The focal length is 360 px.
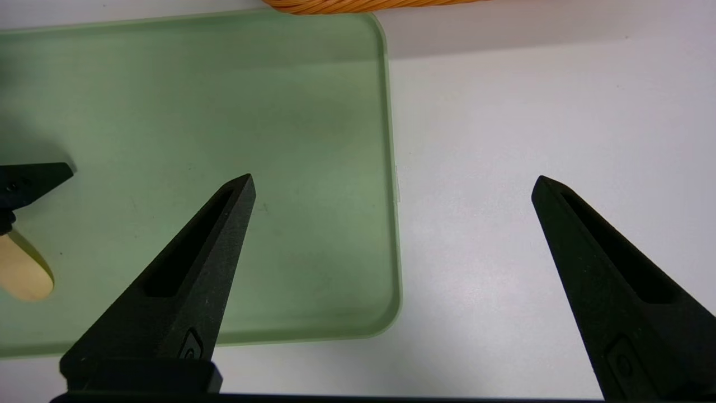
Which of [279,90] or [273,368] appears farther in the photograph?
[273,368]

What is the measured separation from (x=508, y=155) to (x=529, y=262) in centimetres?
9.3

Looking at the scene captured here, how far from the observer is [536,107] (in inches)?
11.68

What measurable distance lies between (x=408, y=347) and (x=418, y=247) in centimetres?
8.9

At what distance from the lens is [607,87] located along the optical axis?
294 millimetres

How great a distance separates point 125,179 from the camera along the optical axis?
30.5 cm

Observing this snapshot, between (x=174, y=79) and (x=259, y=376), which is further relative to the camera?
(x=259, y=376)

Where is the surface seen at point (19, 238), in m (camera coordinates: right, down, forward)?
(-0.291, 0.029, 0.307)

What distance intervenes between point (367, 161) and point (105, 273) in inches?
9.73

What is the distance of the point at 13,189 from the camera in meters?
0.268

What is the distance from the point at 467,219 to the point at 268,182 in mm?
169

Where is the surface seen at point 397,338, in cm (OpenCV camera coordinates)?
(3.2, 11.7, 31.6)

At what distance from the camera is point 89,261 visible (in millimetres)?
312

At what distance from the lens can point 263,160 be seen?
30.2 cm

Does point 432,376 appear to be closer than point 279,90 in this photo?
No

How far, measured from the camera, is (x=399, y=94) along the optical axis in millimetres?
298

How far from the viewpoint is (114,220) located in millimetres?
308

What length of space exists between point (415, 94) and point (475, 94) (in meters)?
0.049

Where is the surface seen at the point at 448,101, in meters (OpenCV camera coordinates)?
(0.072, -0.084, 0.298)

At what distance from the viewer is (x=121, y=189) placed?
0.305 m

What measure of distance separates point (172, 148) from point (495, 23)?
0.935 feet
